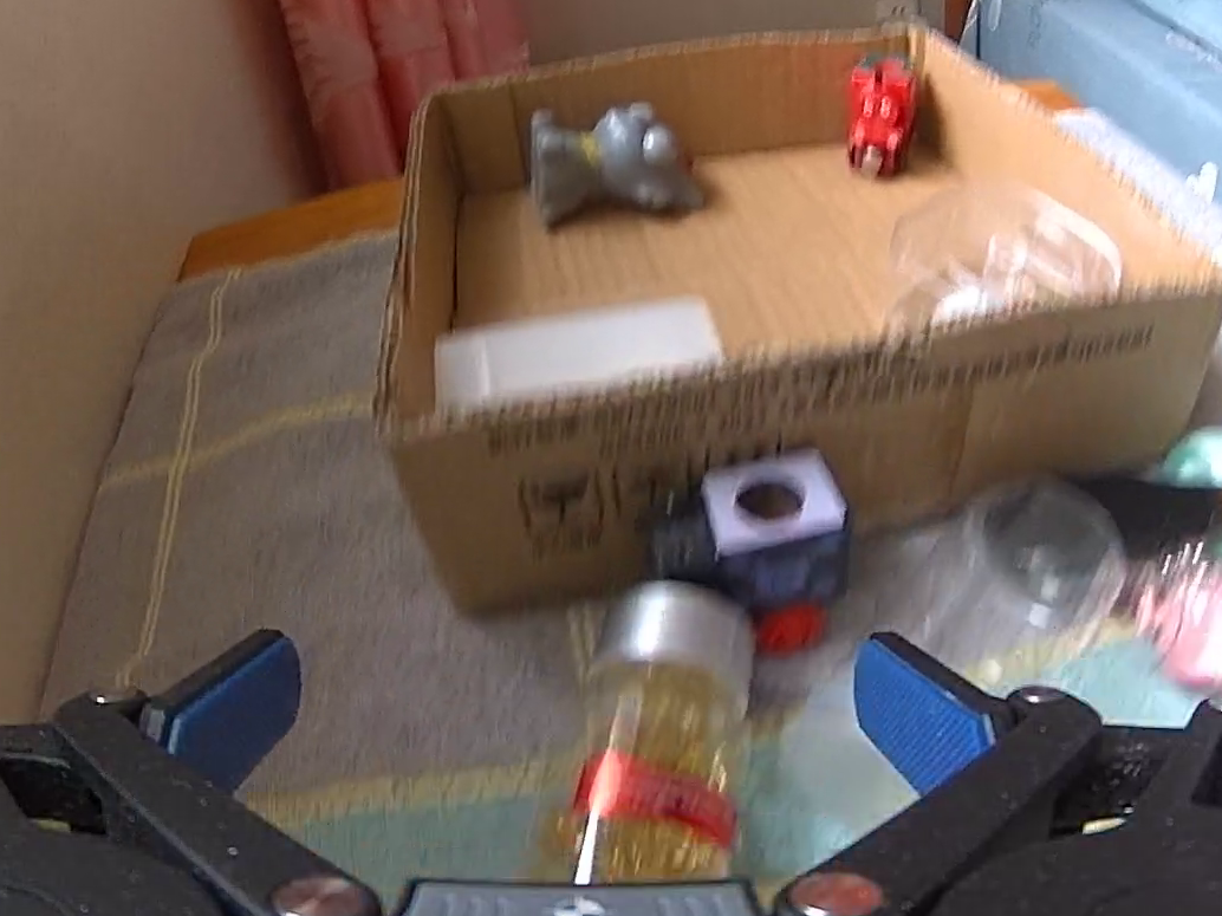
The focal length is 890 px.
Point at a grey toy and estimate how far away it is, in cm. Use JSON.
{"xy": [630, 158], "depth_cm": 37.3}
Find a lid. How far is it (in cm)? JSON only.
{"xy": [656, 622], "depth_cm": 20.5}
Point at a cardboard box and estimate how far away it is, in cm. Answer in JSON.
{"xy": [531, 499], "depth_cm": 22.7}
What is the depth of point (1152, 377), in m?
0.230
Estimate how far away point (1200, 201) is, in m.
0.381
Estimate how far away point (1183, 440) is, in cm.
24.7
